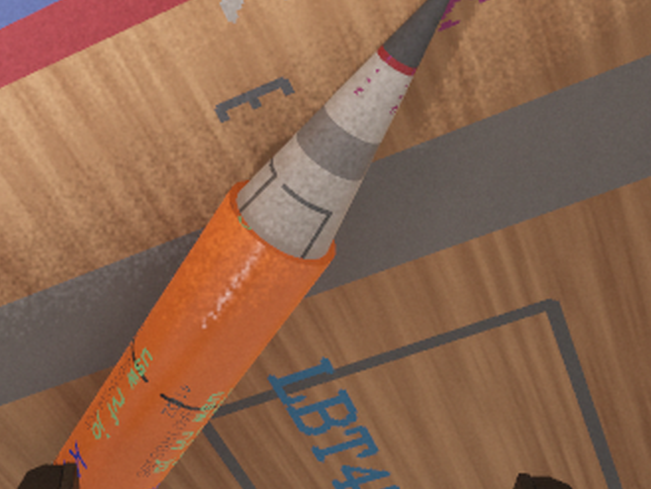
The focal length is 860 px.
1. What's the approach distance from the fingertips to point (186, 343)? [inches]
It's 0.3 inches.
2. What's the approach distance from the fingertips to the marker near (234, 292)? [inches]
It's 0.3 inches.
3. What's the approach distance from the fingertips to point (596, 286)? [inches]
It's 0.9 inches.
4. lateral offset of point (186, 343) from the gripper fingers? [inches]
For point (186, 343): 0.6 inches left.
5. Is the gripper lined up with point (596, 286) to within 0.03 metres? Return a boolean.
False
